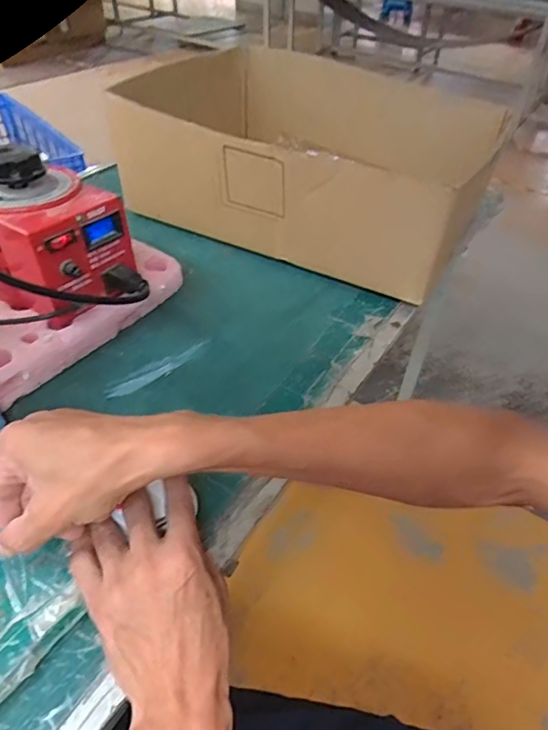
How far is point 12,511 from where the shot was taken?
12.98 inches

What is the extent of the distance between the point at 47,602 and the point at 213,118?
2.564 ft

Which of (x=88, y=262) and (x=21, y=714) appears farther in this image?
(x=88, y=262)

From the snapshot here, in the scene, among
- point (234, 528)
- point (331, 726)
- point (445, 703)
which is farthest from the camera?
point (445, 703)

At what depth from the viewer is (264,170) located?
57.3 cm

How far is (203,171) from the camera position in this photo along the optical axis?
629 mm

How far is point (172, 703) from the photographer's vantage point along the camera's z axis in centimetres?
27.8

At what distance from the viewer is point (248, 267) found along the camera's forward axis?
25.46 inches

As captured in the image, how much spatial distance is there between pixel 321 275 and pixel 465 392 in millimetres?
1132

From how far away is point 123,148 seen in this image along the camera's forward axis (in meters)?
0.666

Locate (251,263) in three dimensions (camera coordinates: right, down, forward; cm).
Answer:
(-2.9, -13.3, 65.4)

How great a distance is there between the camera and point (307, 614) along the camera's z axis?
101.1 centimetres

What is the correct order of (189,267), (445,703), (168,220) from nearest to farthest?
(189,267) → (168,220) → (445,703)

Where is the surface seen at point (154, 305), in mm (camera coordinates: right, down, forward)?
(-136, -68, 581)

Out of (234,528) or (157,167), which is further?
(157,167)

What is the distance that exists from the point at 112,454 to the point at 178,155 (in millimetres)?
456

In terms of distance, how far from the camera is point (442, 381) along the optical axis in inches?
62.89

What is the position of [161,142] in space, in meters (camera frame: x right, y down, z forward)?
(-0.137, -0.273, 0.628)

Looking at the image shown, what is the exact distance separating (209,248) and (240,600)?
74.1 centimetres

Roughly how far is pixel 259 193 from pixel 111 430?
0.392 m

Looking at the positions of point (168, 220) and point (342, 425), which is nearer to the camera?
point (342, 425)

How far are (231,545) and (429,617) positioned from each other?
0.787m

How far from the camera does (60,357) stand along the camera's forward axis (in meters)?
0.494
